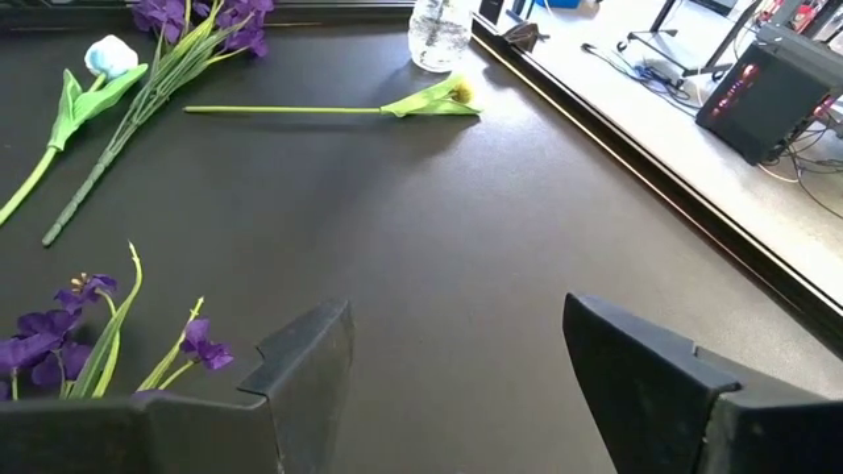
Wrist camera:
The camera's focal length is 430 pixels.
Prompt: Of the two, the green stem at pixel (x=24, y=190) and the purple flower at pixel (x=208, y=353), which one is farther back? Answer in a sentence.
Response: The green stem sits farther back.

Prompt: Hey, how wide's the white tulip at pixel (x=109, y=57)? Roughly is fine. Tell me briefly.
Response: Approximately 37 millimetres.

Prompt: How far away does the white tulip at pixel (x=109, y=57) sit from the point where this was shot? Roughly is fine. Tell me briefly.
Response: 368 millimetres or so.

